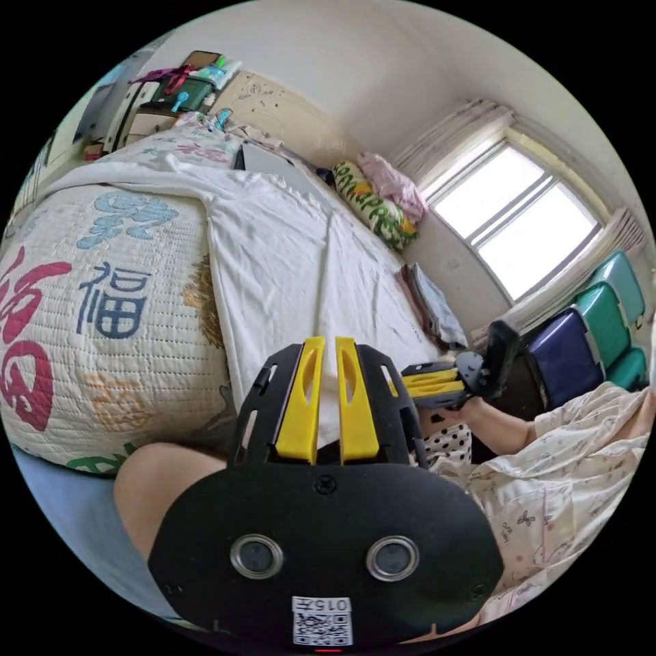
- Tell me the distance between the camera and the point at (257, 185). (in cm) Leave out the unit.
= 52.7
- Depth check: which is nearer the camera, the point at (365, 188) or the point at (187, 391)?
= point at (187, 391)
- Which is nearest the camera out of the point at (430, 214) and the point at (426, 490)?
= point at (426, 490)
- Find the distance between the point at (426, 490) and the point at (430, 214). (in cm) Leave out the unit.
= 262.2
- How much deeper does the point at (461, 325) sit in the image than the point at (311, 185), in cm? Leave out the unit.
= 56.7
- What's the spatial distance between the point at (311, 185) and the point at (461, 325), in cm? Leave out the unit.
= 182.2
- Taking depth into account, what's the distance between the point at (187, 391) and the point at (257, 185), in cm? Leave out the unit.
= 68.8
